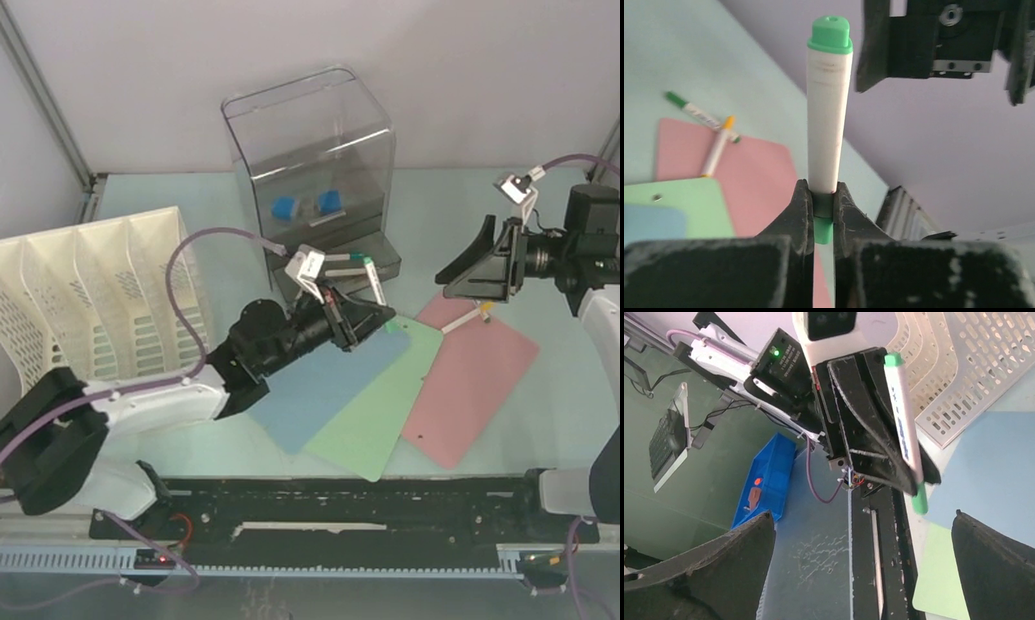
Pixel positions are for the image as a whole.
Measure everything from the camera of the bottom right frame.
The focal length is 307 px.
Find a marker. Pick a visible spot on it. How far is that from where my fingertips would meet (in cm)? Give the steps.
Where the fingertips would meet: pixel (863, 516), depth ≈ 14.9 cm
Marker: pixel (904, 426), depth ≈ 20.2 cm
Ahead = object depth - fingertip depth = 20.2 - 14.9 = 5.3 cm
Right of the fingertips ≈ 2.6 cm
Down from the fingertips ≈ -5.4 cm
Straight-line distance = sqrt(ahead^2 + right^2 + down^2) = sqrt(5.3^2 + 2.6^2 + (-5.4)^2) = 8.0 cm
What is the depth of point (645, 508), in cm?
160.0
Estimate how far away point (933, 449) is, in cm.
59.3
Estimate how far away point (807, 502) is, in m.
0.871
